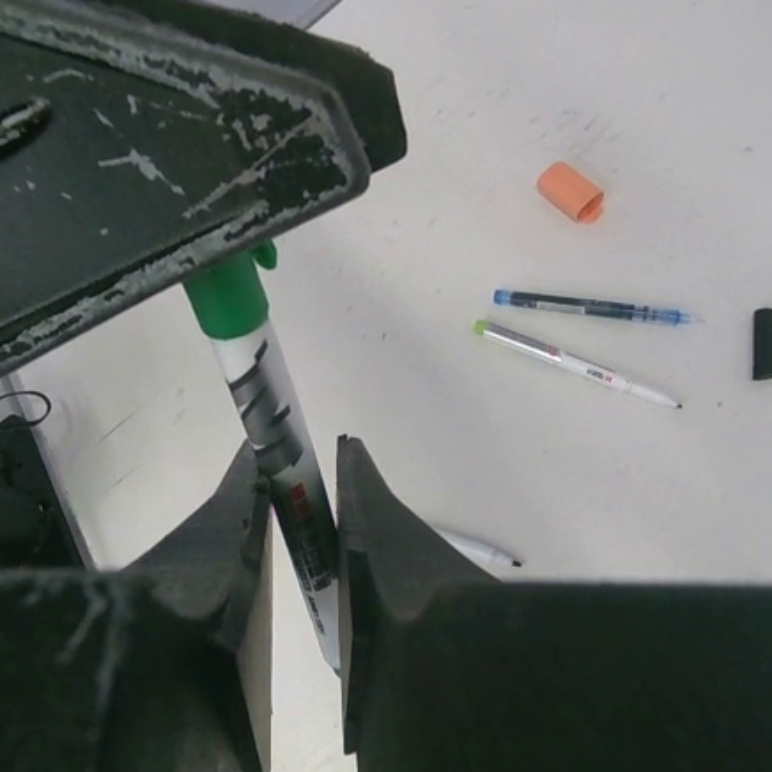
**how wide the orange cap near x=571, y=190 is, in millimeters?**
For the orange cap near x=571, y=190, the width is 27 millimeters.

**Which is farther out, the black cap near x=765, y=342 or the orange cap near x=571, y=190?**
Of the black cap near x=765, y=342 and the orange cap near x=571, y=190, the one with the larger depth is the orange cap.

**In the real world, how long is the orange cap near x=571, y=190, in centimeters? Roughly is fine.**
The longest side of the orange cap near x=571, y=190 is approximately 5 centimeters.

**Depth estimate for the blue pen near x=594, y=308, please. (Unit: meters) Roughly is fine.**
Measured from the camera, the blue pen near x=594, y=308 is 0.43 meters away.

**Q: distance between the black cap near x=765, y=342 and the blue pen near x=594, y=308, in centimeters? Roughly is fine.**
Measured in 3D, the distance from the black cap near x=765, y=342 to the blue pen near x=594, y=308 is 9 centimeters.

